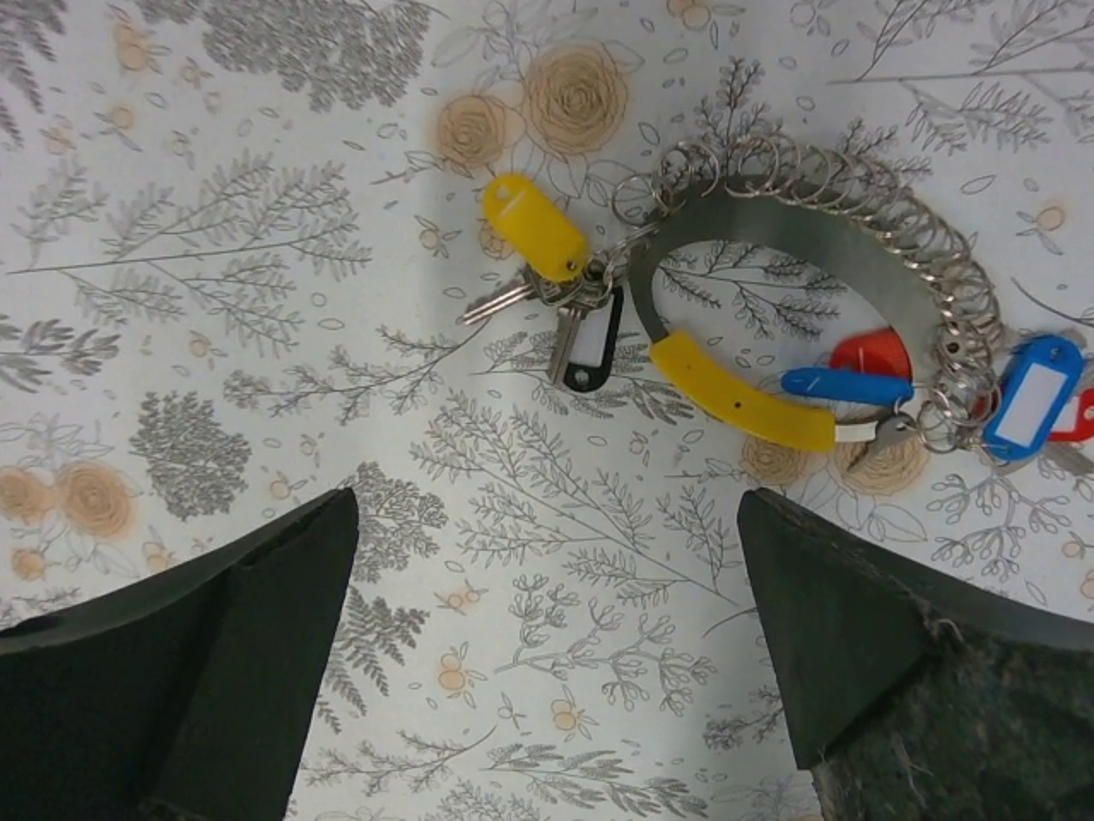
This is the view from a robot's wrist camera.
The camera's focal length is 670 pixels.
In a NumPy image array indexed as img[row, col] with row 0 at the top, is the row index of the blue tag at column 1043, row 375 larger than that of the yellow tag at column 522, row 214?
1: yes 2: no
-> 1
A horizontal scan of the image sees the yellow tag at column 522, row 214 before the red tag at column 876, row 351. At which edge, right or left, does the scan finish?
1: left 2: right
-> 2
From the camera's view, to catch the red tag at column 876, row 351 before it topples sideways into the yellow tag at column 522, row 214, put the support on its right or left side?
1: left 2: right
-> 1
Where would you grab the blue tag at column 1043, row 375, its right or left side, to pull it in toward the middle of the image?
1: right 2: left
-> 2
